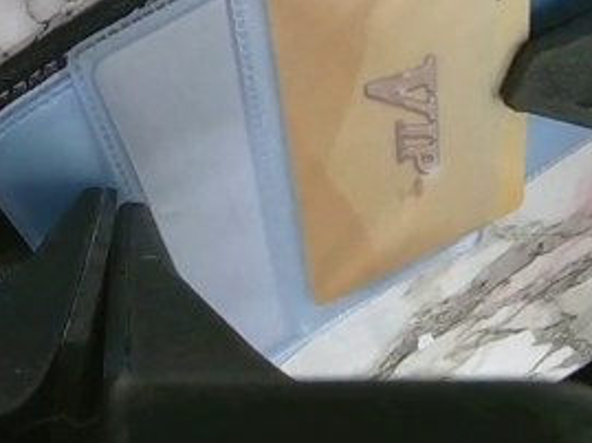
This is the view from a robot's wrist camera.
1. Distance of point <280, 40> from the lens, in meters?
0.145 meters, roughly.
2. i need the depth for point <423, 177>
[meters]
I'd estimate 0.185 meters.
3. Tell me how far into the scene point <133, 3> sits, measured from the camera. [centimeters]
Close to 13.0 centimeters.
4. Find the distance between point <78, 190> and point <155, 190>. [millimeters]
It comes to 14 millimeters.
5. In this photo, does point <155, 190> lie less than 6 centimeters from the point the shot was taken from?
nope
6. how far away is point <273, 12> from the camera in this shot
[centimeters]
I'd estimate 14.1 centimeters.
